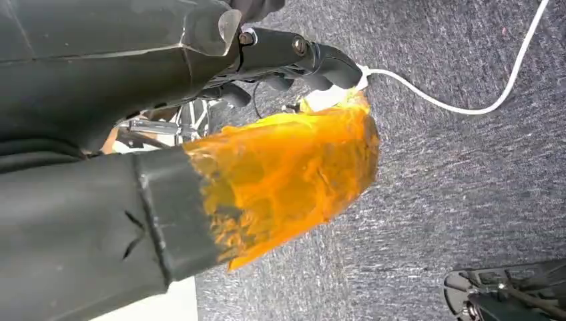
### What is the direct line distance between the surface at <494, 261> and the surface at <490, 112>, in cm? No need to be exact. Just the number.
24

### Range to the surface at <494, 261>, in cm? No need to be exact. Just the number.
45

### Could you check if the surface at <457, 88> is closer to the camera than 20 cm?
No.

### Please report the distance between the lens and the surface at <550, 237>. [cm] No need to be exact. Just the number.
41

